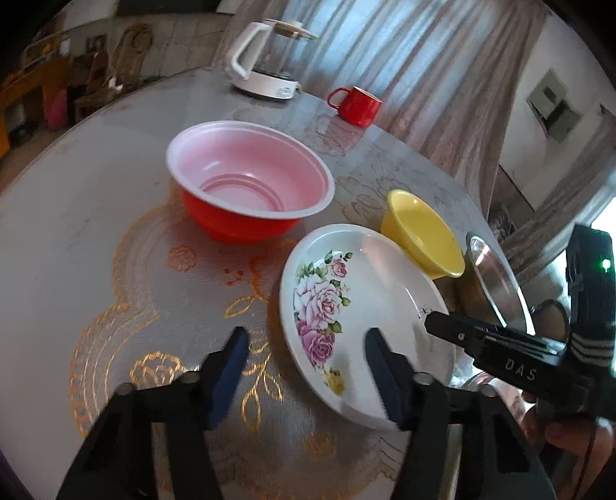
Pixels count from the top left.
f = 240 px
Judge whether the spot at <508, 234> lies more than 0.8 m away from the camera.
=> Yes.
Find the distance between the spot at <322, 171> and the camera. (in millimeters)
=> About 169 mm.
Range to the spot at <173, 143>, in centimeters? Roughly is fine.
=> About 12 cm.
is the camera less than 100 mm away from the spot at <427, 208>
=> No.
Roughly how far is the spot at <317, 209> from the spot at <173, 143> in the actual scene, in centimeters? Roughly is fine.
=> About 10 cm.
